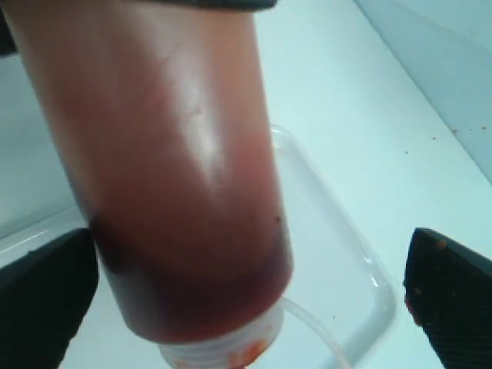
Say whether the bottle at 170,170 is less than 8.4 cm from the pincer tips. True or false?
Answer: True
